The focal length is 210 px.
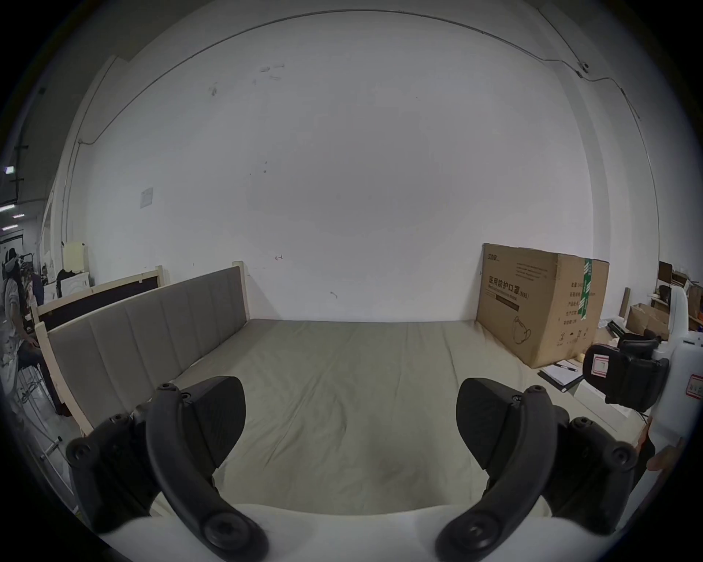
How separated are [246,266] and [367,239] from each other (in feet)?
2.565

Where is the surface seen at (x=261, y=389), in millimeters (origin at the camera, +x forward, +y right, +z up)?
(620, -313, -375)

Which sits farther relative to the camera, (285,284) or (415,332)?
(285,284)

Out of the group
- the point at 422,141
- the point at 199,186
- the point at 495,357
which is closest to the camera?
the point at 495,357

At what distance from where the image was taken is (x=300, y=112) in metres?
1.012

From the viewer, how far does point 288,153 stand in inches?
42.39

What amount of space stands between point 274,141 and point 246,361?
1264 millimetres

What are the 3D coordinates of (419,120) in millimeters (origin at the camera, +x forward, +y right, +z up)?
(984, 418, 998)

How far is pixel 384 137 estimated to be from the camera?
1029 mm

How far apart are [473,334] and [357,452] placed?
35.61 inches

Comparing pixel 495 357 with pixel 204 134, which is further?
pixel 204 134

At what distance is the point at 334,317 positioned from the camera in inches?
49.76

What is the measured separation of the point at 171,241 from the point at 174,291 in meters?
0.999

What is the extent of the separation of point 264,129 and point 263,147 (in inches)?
5.39

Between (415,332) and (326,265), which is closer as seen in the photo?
(415,332)

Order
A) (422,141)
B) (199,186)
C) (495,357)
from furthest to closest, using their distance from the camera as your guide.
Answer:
(199,186) > (422,141) > (495,357)

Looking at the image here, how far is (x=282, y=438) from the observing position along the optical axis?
0.428 m

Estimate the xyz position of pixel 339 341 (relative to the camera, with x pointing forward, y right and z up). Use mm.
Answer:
(997, -63, -296)

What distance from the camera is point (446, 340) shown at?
3.148ft

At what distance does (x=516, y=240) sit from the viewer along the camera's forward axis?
42.71 inches

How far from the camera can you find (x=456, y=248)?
44.93 inches

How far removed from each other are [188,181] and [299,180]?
94.2cm

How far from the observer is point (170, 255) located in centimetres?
125.0
